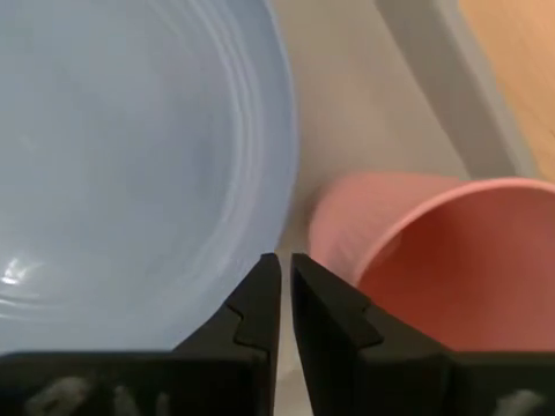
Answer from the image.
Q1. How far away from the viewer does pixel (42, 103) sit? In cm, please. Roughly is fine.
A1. Around 18cm.

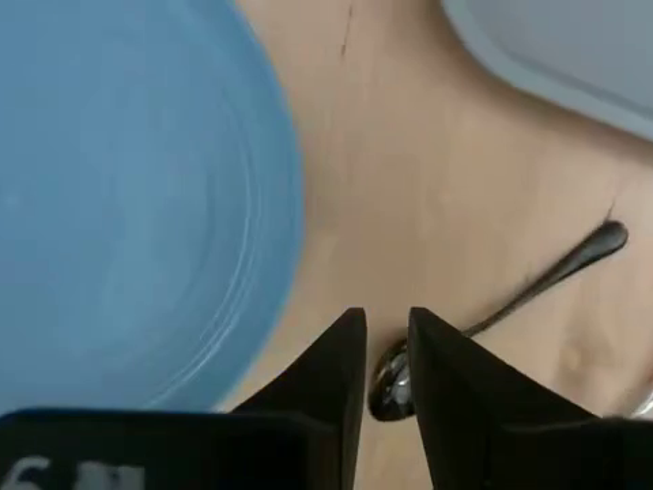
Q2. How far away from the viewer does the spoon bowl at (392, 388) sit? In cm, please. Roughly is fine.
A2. Around 23cm.

